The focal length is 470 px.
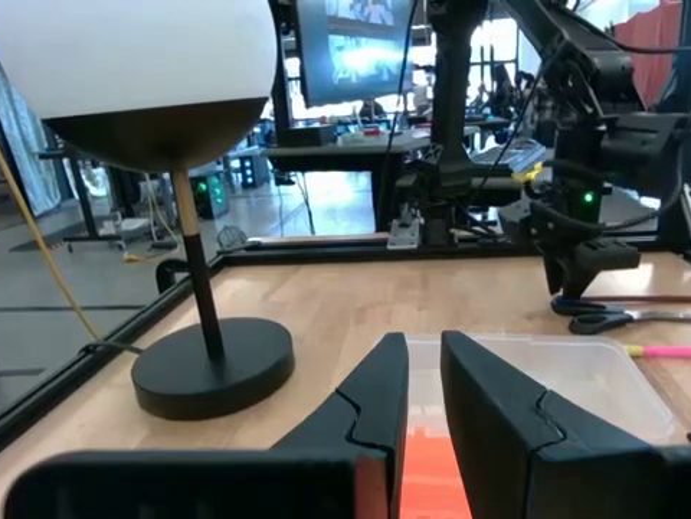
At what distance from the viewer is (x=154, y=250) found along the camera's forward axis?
384.8cm

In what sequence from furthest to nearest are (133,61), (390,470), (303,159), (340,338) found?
(303,159), (340,338), (133,61), (390,470)

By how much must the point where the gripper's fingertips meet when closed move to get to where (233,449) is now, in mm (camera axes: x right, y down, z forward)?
(-104, 128, 260)

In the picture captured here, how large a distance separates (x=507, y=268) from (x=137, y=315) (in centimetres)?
51.7

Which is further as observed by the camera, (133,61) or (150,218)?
(150,218)

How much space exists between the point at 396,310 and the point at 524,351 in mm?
186

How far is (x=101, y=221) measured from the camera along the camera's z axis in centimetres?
425.8

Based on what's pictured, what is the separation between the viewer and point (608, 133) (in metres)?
0.45

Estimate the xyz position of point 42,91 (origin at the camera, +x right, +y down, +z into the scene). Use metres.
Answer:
(-0.200, -0.111, 0.321)

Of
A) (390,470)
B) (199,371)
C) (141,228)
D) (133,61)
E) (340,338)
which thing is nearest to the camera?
(390,470)

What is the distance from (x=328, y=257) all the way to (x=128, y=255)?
3.38 m

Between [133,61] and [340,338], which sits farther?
[340,338]

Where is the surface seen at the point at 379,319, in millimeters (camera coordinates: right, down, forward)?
(42, 73, 567)

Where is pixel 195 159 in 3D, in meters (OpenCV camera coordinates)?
(-0.119, -0.080, 0.380)

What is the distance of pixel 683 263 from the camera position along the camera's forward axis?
644 millimetres

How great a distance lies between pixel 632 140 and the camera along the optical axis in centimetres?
42.5

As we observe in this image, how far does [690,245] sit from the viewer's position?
2.174 ft

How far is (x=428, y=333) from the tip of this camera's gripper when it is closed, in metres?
0.42

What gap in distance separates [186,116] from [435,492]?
0.31 metres

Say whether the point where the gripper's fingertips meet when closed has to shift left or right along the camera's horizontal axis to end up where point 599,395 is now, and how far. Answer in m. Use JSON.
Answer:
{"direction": "right", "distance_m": 0.199}

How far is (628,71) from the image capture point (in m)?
0.45

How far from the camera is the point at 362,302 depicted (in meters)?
0.62

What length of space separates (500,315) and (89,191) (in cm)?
468.3

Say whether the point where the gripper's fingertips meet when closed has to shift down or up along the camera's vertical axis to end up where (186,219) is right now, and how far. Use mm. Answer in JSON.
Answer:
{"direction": "up", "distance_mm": 55}

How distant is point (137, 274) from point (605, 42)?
3444 millimetres

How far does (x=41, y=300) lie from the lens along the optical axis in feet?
10.17

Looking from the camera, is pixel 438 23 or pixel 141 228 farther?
pixel 141 228
